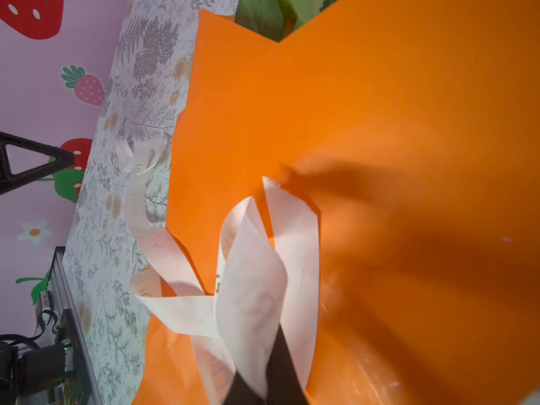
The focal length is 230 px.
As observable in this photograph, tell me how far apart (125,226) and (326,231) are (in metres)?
0.354

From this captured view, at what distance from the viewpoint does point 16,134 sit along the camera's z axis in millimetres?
480

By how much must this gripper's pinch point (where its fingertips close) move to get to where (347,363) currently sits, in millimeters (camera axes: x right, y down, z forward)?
(38, 20, 10)

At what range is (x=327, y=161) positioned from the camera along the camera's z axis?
0.353ft

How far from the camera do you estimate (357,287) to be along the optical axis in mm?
103

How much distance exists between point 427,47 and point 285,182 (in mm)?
76

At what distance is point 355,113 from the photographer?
0.097 metres

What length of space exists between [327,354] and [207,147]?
14.9 cm

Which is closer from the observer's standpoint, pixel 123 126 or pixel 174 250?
pixel 174 250

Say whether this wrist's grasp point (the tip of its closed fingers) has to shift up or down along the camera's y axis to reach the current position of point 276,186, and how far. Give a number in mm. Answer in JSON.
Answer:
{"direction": "up", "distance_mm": 57}

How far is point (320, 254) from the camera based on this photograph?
0.372 feet

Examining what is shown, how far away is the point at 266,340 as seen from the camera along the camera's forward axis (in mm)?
76

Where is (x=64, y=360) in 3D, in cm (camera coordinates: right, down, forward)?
(-36.0, 25.9, 39.7)

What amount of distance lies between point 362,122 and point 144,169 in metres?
0.333

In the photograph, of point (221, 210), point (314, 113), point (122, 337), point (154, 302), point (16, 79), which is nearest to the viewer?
point (314, 113)

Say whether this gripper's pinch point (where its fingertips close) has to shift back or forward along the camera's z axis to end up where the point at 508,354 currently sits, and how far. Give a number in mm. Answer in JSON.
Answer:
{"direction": "back", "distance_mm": 20}

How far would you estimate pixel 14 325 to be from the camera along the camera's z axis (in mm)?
595

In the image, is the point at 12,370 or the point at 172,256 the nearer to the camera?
the point at 172,256

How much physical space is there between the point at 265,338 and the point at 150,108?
37.9 centimetres

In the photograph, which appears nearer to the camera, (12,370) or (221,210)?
(221,210)

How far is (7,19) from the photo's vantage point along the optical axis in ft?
1.383

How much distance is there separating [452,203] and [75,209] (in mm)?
786

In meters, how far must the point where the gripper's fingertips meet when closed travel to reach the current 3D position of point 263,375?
0.032

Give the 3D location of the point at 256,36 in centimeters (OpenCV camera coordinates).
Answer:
(-0.9, -9.9, 14.1)

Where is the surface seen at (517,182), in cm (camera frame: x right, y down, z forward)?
(7.5, -0.6, 7.0)

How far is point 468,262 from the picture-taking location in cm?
7.9

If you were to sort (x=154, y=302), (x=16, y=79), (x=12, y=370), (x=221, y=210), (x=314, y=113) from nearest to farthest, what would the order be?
(x=314, y=113)
(x=221, y=210)
(x=154, y=302)
(x=12, y=370)
(x=16, y=79)
